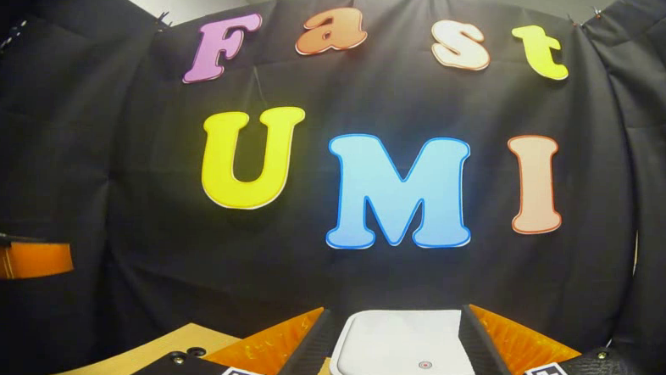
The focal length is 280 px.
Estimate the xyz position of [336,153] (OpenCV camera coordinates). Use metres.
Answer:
(0.007, -0.086, 0.614)

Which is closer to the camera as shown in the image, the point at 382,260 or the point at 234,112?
the point at 382,260

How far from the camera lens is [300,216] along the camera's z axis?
0.62m

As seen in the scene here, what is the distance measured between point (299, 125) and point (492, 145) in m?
0.48

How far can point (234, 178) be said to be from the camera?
64.6cm

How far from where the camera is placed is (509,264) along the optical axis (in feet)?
1.72

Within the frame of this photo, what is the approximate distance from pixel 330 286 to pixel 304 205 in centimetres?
21.8

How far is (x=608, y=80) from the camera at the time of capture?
440 mm

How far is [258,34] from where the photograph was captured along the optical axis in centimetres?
69.2

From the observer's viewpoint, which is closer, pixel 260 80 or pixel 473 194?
pixel 473 194

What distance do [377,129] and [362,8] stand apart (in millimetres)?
482

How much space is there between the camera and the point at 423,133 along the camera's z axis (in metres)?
0.59

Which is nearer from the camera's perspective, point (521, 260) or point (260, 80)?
point (521, 260)

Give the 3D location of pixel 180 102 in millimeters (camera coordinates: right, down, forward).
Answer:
(-461, -273, 655)

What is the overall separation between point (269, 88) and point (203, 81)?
0.707 ft

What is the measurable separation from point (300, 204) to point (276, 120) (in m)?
0.25

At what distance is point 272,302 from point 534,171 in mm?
756

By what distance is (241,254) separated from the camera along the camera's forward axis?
2.061ft

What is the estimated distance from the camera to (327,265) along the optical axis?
59.4 cm

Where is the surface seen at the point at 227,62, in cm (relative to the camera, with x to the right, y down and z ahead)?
(-33.6, -40.9, 67.7)

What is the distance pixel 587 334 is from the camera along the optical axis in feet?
1.29
